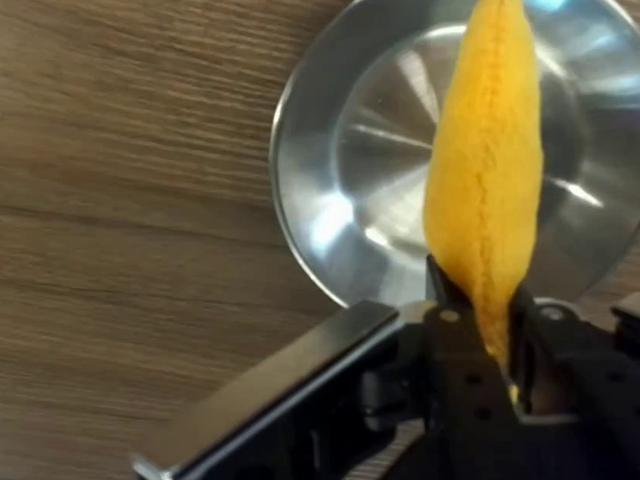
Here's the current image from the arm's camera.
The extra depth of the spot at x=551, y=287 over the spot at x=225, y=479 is 13.4 centimetres.
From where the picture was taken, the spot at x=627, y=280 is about 23.8 centimetres away.
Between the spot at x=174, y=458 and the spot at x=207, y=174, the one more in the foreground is the spot at x=174, y=458.
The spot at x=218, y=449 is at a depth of 8.8 centimetres.
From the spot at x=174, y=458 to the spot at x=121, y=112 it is 16.6 centimetres.
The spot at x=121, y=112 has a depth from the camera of 22.0 centimetres.
